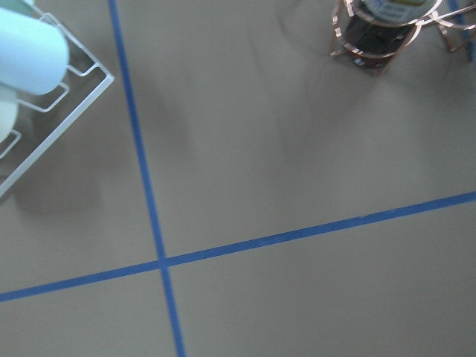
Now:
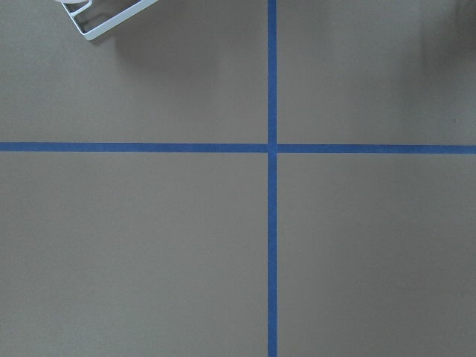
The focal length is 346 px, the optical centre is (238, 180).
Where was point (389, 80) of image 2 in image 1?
[257, 174]
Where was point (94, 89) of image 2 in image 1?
[5, 243]
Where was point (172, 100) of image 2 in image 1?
[68, 238]
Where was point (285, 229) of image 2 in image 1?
[189, 338]
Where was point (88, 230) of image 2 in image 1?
out of view
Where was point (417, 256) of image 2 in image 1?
[322, 341]
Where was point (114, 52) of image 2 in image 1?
[16, 207]
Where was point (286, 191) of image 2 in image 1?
[183, 301]
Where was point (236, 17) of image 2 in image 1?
[109, 151]
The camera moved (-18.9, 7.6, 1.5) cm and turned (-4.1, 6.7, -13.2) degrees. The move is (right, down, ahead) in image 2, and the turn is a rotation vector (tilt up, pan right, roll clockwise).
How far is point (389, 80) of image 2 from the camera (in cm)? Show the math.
In image 1: (257, 174)
Lens distortion: small
Corrected for the turn = (257, 174) rotated by (4.1, -6.7, 13.2) degrees = (221, 149)
Shift in x = 221 - 389 = -168 px
Pixels from centre = 221 - 238 = -17 px
Depth = (focal length · move right - pixels from centre · move ahead) / shift = (346 · (-18.9) - (-17) · 1.5) / (-168) = (-6539.4 - (-25.5)) / (-168) = -6513.9 / (-168) = 38.8 cm
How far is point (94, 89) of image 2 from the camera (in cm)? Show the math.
In image 1: (5, 243)
Lens distortion: small
Corrected for the turn = (5, 243) rotated by (4.1, -6.7, 13.2) degrees = (-64, 158)
Shift in x = -64 - 94 = -158 px
Pixels from centre = -64 - 238 = -302 px
Depth = (focal length · move right - pixels from centre · move ahead) / shift = (346 · (-18.9) - (-302) · 1.5) / (-158) = (-6539.4 - (-453)) / (-158) = -6086.4 / (-158) = 38.5 cm
